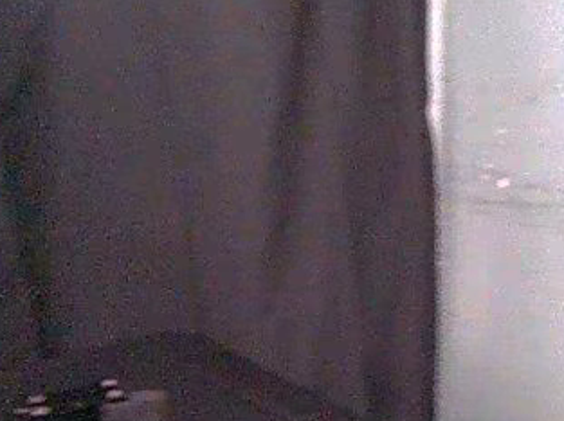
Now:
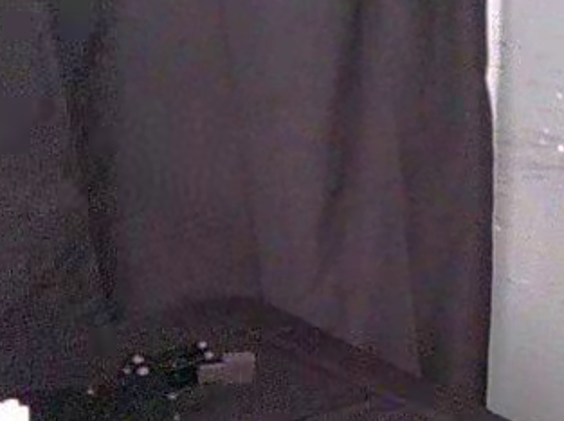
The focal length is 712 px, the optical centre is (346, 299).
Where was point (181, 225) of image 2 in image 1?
[118, 260]
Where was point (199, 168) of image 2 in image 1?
[137, 201]
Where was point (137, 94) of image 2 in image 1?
[72, 126]
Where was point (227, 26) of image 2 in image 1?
[166, 59]
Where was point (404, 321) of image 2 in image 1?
[351, 358]
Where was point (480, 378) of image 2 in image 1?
[429, 416]
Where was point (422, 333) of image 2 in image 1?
[370, 371]
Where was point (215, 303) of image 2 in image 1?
[154, 340]
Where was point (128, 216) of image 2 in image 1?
[63, 250]
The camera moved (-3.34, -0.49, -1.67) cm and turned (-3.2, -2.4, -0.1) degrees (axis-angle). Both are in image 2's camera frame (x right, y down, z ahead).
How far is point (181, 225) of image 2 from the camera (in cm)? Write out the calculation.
Match in image 1: (118, 260)
Lens distortion: small
Without the rotation = (118, 260) rotated by (3.2, 2.4, 0.1) degrees = (150, 220)
Shift in x = 150 - 181 = -31 px
Pixels from centre = 150 - 346 = -196 px
Depth = (focal length * move right - pixels from centre * move ahead) / shift = (712 * (-3.34) - (-196) * (-1.67)) / (-31) = (-2378.08 - 327.32) / (-31) = -2705.4 / (-31) = 87.3 cm
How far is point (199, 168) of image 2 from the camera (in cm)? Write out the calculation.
Match in image 1: (137, 201)
Lens distortion: small
Without the rotation = (137, 201) rotated by (3.2, 2.4, 0.1) degrees = (167, 161)
Shift in x = 167 - 199 = -32 px
Pixels from centre = 167 - 346 = -179 px
Depth = (focal length * move right - pixels from centre * move ahead) / shift = (712 * (-3.34) - (-179) * (-1.67)) / (-32) = (-2378.08 - 298.93) / (-32) = -2677.01 / (-32) = 83.7 cm
